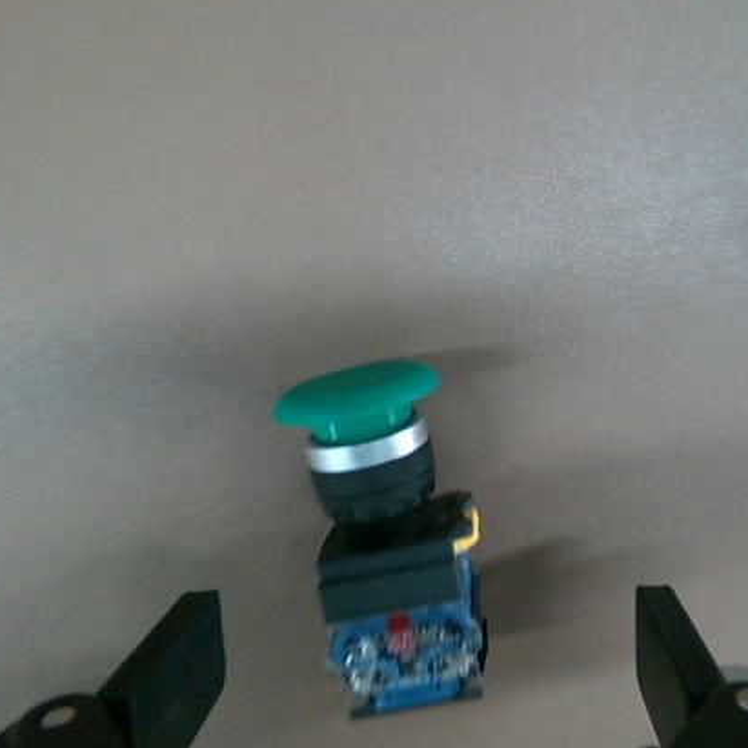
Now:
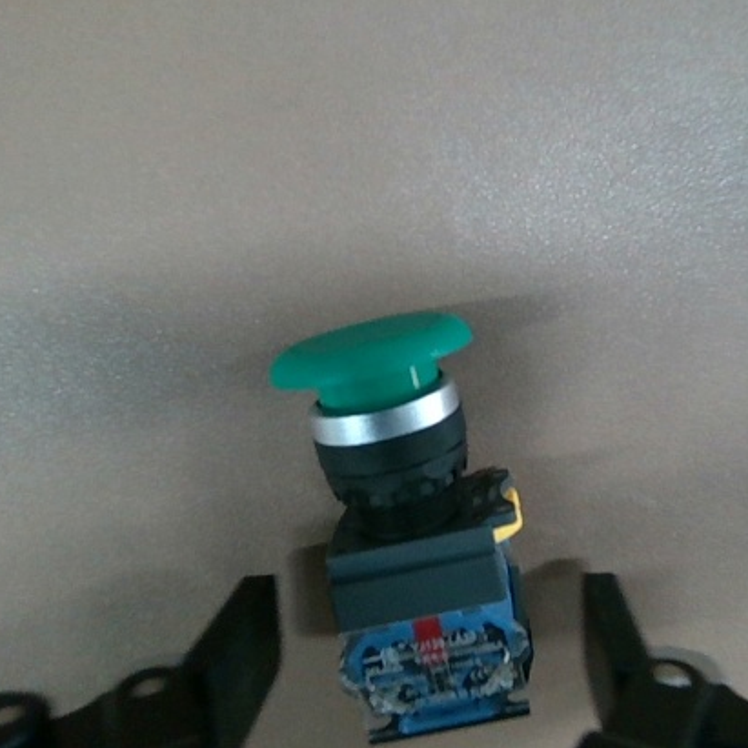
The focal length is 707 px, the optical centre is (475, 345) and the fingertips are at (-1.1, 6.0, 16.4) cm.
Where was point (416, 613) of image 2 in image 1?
[389, 609]
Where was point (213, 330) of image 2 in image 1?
[225, 370]
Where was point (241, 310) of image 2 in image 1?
[248, 354]
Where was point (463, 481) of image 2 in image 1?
[430, 502]
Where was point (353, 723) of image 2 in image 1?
[339, 700]
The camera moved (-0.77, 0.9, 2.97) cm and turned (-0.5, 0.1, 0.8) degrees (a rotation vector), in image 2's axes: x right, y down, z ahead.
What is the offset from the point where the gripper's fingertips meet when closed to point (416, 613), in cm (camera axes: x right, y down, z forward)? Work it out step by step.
Match in image 1: (389, 609)
Lens distortion: small
Corrected for the turn = (389, 609) rotated by (0.5, -0.1, -0.8) degrees = (392, 603)
Parallax in x = 392 - 416 = -24 px
Pixels from centre = 392 - 475 = -83 px
Depth = (focal length * move right - pixels from centre * move ahead) / parallax = (707 * (-0.77) - (-83) * 2.97) / (-24) = (-544.39 - (-246.51)) / (-24) = -297.88 / (-24) = 12.4 cm
Right of the camera = (x - centre x) * depth / focal length = (416 - 475) * 12.4 / 707 = -1.0 cm
Down from the camera = (y - centre y) * depth / focal length = (613 - 345) * 12.4 / 707 = 4.7 cm
From the fingertips = (right, down, depth) - fingertips = (-1.0, 4.7, 12.4) - (-1.1, 6.0, 16.4) = (0.1, -1.3, -4.0) cm
Between the fingers? maybe
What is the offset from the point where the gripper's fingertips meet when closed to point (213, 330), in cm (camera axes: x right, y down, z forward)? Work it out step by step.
Match in image 1: (225, 370)
Lens distortion: small
Corrected for the turn = (225, 370) rotated by (0.5, -0.1, -0.8) degrees = (224, 367)
Parallax in y = 367 - 330 = 37 px
Pixels from centre = 367 - 345 = 22 px
Depth = (focal length * move down - pixels from centre * move ahead) / parallax = (707 * 0.9 - 22 * 2.97) / 37 = (636.3 - 65.34) / 37 = 570.96 / 37 = 15.4 cm
Right of the camera = (x - centre x) * depth / focal length = (213 - 475) * 15.4 / 707 = -5.7 cm
Down from the camera = (y - centre y) * depth / focal length = (330 - 345) * 15.4 / 707 = -0.3 cm
From the fingertips = (right, down, depth) - fingertips = (-5.7, -0.3, 15.4) - (-1.1, 6.0, 16.4) = (-4.6, -6.3, -1.0) cm
Between the fingers? no
